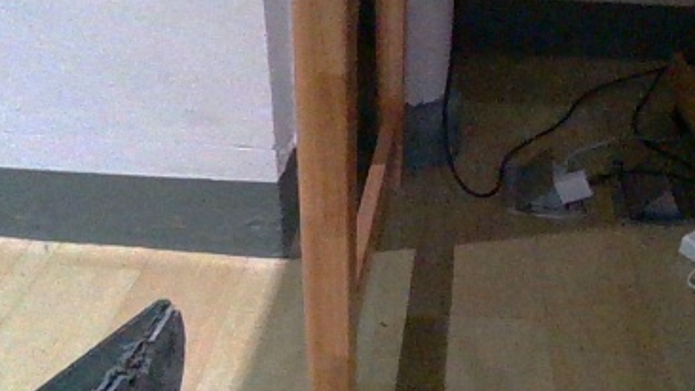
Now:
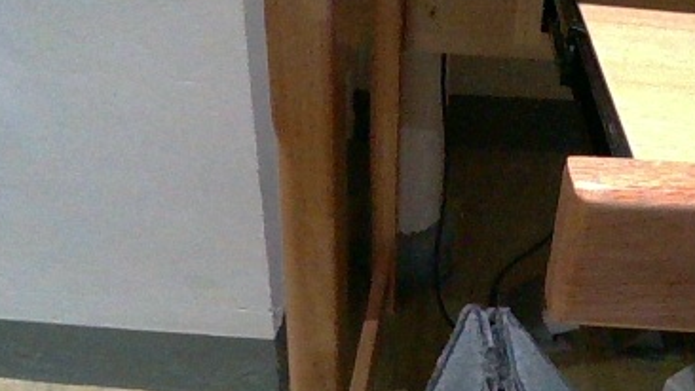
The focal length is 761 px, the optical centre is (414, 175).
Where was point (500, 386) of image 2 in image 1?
on the gripper
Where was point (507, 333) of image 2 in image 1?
on the gripper
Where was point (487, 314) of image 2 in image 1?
on the gripper
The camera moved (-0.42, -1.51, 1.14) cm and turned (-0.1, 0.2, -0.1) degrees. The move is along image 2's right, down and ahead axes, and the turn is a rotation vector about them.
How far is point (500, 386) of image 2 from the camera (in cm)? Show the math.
In image 1: it moves with the camera, so can't triangulate
Estimated depth ≈ 8.2 cm
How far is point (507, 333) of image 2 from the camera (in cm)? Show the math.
In image 1: it moves with the camera, so can't triangulate
Estimated depth ≈ 9.2 cm
